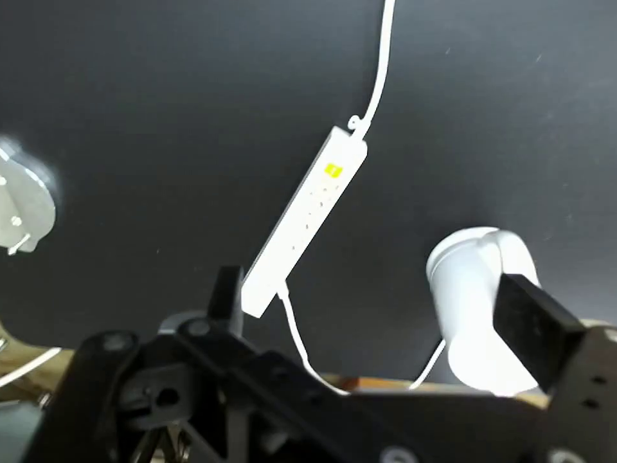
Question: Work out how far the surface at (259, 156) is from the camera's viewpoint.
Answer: 63.6 centimetres

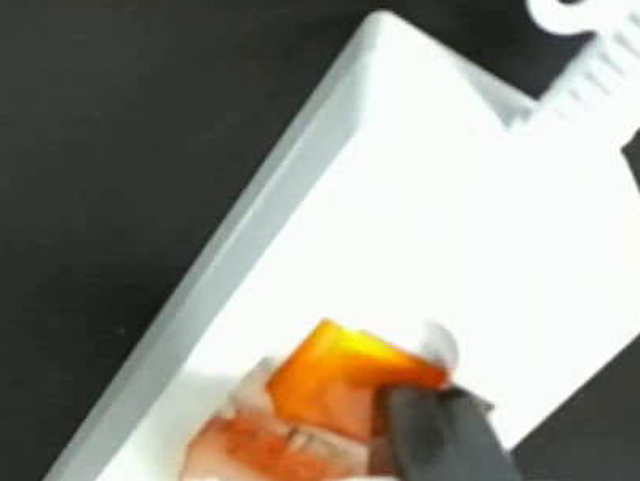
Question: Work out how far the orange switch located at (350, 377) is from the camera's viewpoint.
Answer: 17.0 centimetres

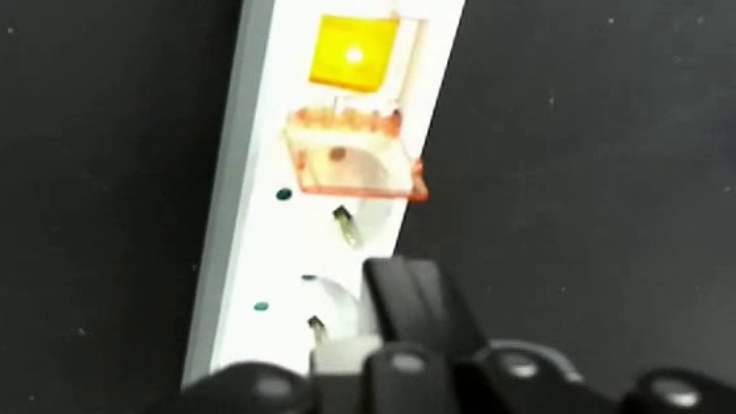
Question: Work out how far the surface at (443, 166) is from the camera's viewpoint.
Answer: 32.8 centimetres

